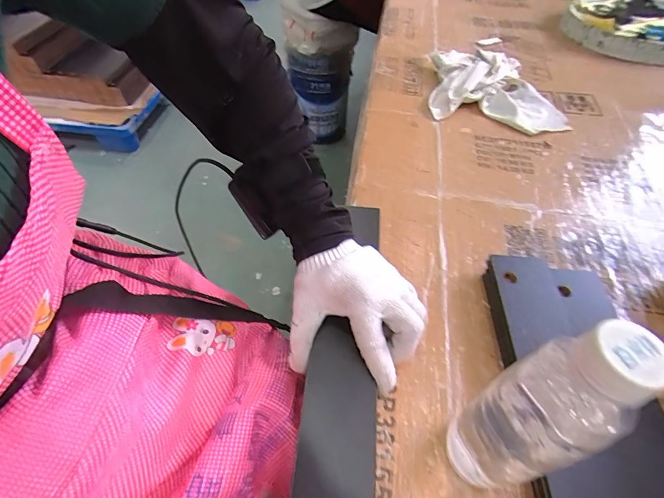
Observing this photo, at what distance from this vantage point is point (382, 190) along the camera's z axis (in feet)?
1.584

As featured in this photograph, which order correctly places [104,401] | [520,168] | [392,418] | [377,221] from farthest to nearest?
[520,168] > [377,221] > [392,418] > [104,401]

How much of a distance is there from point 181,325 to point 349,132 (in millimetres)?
1480

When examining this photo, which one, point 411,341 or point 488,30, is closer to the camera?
point 411,341

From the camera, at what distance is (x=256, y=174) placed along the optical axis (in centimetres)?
34.7

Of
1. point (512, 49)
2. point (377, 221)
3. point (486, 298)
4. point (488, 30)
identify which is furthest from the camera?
point (488, 30)

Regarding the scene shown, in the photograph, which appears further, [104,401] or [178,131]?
[178,131]

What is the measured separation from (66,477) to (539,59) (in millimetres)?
866

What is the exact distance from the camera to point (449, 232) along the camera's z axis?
0.442m

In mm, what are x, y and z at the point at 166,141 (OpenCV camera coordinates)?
(-743, -486, 1662)

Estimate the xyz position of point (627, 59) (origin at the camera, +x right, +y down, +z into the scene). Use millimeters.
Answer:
(519, -334, 649)

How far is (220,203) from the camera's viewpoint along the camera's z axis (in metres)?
1.577

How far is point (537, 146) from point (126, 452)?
60.3cm

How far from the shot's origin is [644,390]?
0.497 feet

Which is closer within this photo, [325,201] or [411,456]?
[411,456]

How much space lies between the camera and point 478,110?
0.586 meters

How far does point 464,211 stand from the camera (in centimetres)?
46.3

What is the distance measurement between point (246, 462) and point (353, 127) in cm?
151.4

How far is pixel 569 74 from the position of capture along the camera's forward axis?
2.192 feet

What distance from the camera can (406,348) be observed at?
32.1 cm

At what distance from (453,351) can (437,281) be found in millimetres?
78

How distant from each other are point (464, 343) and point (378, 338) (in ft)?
0.320

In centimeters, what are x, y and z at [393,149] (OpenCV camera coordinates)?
(8.8, -14.3, 53.0)
